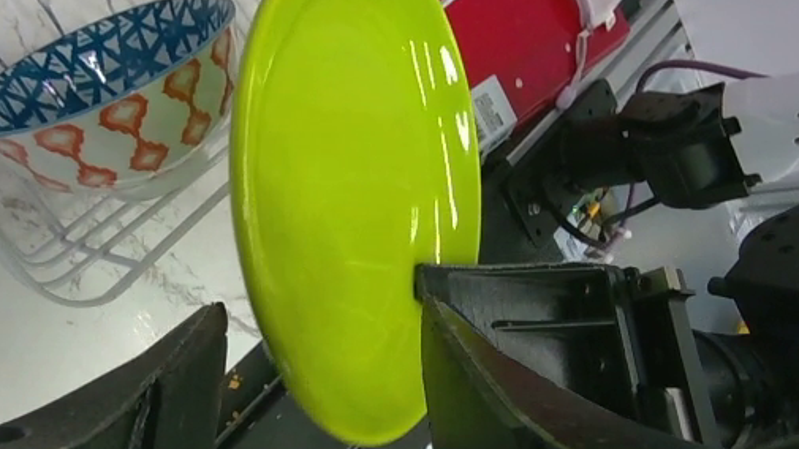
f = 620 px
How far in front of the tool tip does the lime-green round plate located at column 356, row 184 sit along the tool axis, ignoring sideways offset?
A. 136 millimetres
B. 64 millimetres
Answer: B
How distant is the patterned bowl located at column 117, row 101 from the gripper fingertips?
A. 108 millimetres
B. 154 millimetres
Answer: A
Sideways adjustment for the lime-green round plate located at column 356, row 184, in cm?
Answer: Right: 1.1 centimetres
